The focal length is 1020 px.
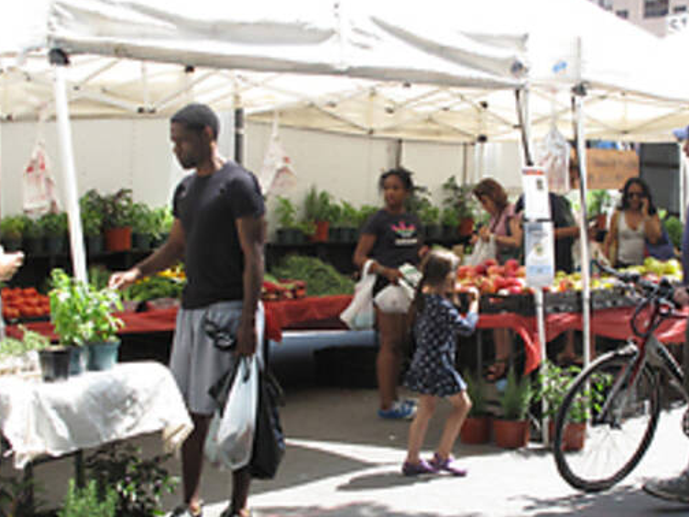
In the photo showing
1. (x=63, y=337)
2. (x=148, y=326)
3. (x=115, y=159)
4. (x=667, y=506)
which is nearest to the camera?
(x=63, y=337)

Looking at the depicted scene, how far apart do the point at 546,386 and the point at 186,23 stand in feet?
11.4

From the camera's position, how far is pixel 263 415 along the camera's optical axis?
202 inches

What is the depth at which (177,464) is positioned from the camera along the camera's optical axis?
6.87 metres

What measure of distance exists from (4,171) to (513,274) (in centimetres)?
577

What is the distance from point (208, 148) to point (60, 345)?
4.00 feet

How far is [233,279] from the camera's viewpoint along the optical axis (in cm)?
517

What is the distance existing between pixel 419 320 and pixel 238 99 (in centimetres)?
423

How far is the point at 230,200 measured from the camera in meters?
5.06

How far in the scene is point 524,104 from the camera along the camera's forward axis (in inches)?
276

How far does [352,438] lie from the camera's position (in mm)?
7734

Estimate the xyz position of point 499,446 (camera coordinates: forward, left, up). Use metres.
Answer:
(7.26, -1.11, -1.35)

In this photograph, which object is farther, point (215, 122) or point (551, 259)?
point (551, 259)

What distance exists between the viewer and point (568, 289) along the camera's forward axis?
812 cm

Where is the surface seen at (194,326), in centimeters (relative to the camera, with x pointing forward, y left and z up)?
(520, 76, -35)

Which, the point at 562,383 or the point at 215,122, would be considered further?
the point at 562,383

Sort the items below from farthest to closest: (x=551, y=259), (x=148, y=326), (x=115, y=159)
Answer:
(x=115, y=159), (x=148, y=326), (x=551, y=259)

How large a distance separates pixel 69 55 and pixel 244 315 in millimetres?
1624

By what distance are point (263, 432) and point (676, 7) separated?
5521 centimetres

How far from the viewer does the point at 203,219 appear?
202 inches

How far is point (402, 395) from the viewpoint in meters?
9.59

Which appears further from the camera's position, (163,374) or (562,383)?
(562,383)

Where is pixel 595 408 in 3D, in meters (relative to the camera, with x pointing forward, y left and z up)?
(6.14, -1.52, -0.91)
